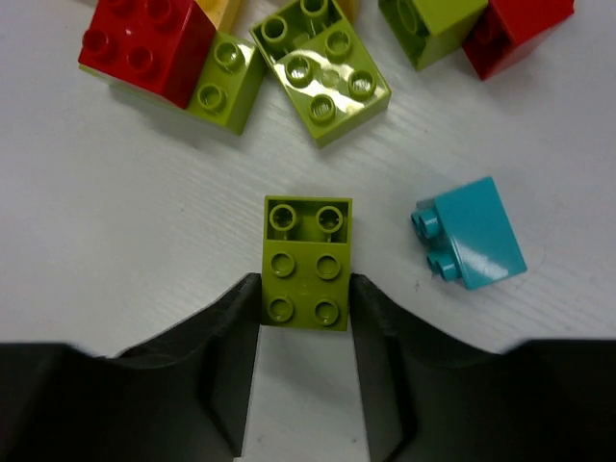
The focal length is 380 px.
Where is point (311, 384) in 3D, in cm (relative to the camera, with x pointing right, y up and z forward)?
(0.3, -6.3, 15.4)

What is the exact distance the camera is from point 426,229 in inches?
4.76

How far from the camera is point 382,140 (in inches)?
5.82

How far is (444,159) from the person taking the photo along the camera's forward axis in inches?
5.73

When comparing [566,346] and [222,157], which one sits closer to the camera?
[566,346]

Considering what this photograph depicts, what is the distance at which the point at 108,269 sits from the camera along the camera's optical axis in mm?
163

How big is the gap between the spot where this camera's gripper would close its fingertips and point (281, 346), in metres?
0.029

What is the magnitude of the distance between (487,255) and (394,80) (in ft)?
0.250

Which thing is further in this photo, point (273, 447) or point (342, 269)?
point (273, 447)

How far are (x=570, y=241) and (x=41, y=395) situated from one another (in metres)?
0.164

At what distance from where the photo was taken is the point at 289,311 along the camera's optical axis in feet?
0.435

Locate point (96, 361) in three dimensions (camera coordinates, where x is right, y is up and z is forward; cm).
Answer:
(-2.2, -1.4, 4.0)

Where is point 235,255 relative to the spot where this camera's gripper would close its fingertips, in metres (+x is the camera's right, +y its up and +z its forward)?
(-0.029, 0.010, 0.007)

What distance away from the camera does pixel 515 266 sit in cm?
11.5

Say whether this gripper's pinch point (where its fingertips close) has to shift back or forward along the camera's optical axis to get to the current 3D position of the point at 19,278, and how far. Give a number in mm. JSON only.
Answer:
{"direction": "forward", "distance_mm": 18}

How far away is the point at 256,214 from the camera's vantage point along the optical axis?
15.5 centimetres

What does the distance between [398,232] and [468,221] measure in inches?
1.39

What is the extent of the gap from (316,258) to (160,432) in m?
0.083

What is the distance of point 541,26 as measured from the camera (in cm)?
11.3

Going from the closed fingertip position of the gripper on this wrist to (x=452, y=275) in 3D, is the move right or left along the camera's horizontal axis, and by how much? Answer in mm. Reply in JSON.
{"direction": "right", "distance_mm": 47}

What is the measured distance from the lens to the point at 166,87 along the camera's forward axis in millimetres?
120

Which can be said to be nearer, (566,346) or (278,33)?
(566,346)

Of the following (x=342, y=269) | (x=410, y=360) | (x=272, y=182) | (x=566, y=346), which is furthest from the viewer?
(x=272, y=182)

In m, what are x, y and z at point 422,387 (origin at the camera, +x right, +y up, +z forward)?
(0.015, -0.021, 0.049)

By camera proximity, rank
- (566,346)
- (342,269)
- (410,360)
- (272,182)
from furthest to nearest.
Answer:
1. (272,182)
2. (342,269)
3. (410,360)
4. (566,346)

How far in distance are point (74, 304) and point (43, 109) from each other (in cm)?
8.6

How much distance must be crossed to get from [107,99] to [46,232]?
0.210 ft
